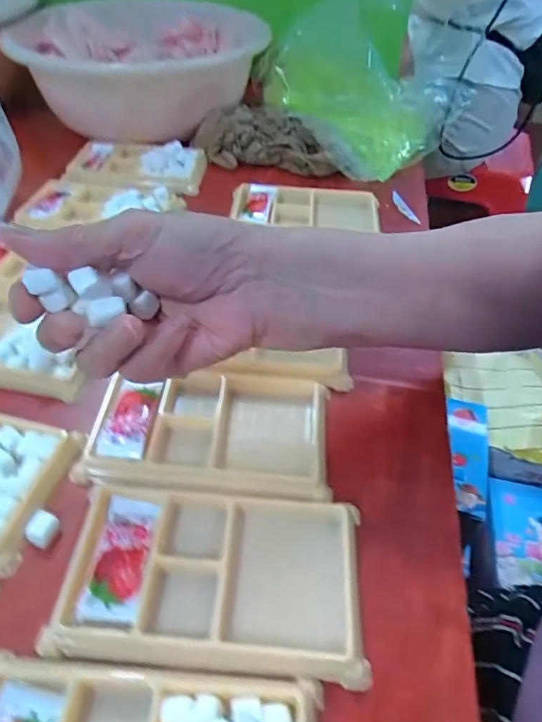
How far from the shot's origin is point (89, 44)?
57.3cm

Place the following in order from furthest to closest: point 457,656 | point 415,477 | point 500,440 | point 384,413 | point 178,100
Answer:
point 500,440, point 178,100, point 384,413, point 415,477, point 457,656

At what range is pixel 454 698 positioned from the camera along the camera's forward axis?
213 mm

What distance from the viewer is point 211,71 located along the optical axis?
458 millimetres

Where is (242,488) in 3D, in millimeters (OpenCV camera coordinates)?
(-15, 67, 265)

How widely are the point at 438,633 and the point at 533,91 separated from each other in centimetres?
105.3

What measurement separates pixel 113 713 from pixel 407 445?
19.5 cm

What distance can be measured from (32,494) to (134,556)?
6.7 cm

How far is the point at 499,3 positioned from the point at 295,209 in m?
0.663

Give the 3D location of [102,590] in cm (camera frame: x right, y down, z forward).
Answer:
(-7.5, 10.2, 22.4)

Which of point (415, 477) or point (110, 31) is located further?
point (110, 31)

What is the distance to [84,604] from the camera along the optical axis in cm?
22.1

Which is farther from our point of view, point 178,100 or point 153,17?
point 153,17

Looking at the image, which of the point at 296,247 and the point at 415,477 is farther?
the point at 415,477

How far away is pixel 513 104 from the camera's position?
0.908 metres

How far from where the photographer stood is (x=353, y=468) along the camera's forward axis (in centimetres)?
28.5

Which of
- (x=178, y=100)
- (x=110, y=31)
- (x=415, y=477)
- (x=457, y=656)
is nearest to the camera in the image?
(x=457, y=656)

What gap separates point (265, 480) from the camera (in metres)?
0.266

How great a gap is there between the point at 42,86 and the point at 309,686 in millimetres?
564

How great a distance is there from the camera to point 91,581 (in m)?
0.225

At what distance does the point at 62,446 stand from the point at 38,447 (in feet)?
0.040

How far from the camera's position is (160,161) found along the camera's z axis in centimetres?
48.3

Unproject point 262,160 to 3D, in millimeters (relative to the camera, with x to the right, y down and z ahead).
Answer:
(-9, -210, 510)
